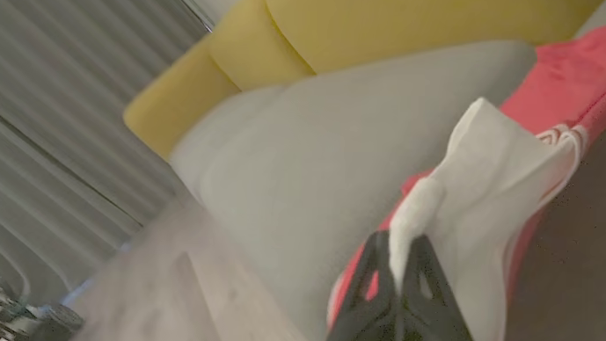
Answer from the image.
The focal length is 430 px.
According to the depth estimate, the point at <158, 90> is two hundred seventy-two centimetres from the camera.
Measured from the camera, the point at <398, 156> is sixty centimetres away.
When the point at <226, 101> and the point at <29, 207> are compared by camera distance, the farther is the point at <29, 207>.
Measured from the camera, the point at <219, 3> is two hundred eighty-eight centimetres away.
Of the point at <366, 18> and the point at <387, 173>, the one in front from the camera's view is the point at <387, 173>.
